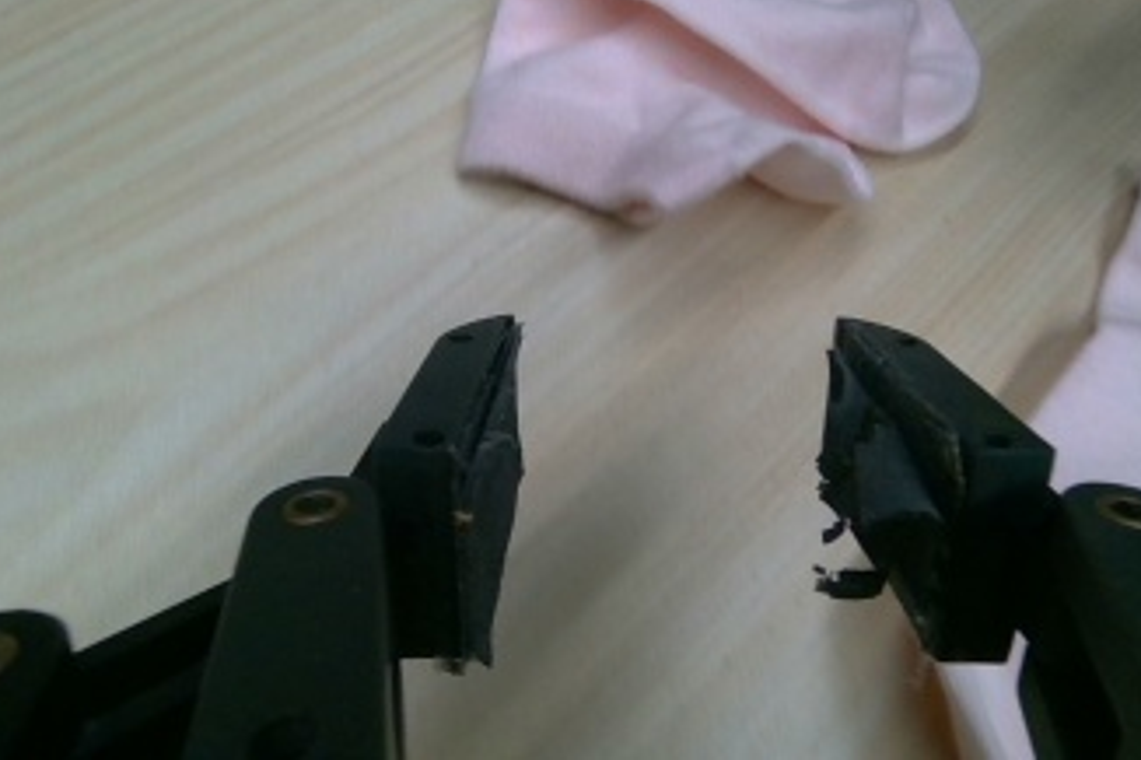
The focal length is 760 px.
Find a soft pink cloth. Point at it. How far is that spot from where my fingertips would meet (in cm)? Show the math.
Where the fingertips would meet: pixel (674, 390), depth ≈ 11.4 cm
Soft pink cloth: pixel (715, 50), depth ≈ 17.3 cm
Ahead = object depth − fingertip depth = 17.3 − 11.4 = 5.9 cm
Right of the fingertips ≈ 1.5 cm
Down from the fingertips ≈ -7.3 cm
Straight-line distance = √(ahead² + right² + down²) = √(5.9² + 1.5² + (-7.3)²) = 9.5 cm
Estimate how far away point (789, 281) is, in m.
0.170
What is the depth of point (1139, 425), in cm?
15.9
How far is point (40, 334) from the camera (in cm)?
14.1
